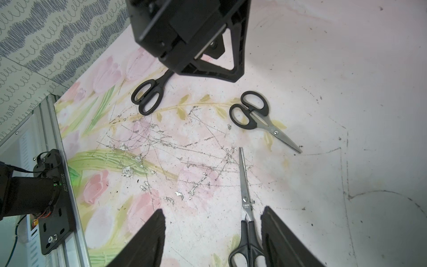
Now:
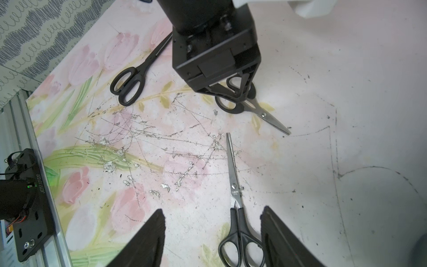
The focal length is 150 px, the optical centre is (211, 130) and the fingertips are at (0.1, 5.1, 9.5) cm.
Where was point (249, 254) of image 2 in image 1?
[257, 266]
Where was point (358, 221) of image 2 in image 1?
[368, 244]
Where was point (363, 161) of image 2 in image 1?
[374, 185]
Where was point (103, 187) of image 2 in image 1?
[121, 190]
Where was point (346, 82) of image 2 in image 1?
[358, 105]
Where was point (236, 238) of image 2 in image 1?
[246, 250]
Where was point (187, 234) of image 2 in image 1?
[199, 242]
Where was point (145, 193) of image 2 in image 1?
[160, 199]
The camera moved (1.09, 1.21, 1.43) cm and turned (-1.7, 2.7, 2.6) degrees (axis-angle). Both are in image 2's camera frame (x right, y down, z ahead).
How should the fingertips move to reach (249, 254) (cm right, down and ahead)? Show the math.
Match in image 1: (257, 266)
Lens distortion: small
Without the rotation = (257, 266) rotated by (1.7, -2.7, -2.6) degrees = (254, 254)
Parallax in x = 254 − 249 = 5 px, too small to triangulate
Depth by eye ≈ 17.3 cm
Right of the camera ≈ 4.4 cm
Down from the camera ≈ 13.3 cm
Offset = (right, down, depth) − fingertips = (4.4, 13.3, 17.3) − (0.1, 5.1, 9.5) = (4.3, 8.2, 7.8) cm
Between the fingers? no
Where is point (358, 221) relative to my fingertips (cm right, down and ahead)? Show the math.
Match in image 1: (368, 244)
Lens distortion: small
Without the rotation = (368, 244) rotated by (1.7, -2.7, -2.6) degrees = (355, 226)
Parallax in y = 226 − 221 = 5 px, too small to triangulate
Depth by eye ≈ 15.4 cm
Right of the camera ≈ 15.2 cm
Down from the camera ≈ 8.8 cm
Offset = (right, down, depth) − fingertips = (15.2, 8.8, 15.4) − (0.1, 5.1, 9.5) = (15.1, 3.7, 5.9) cm
Between the fingers? no
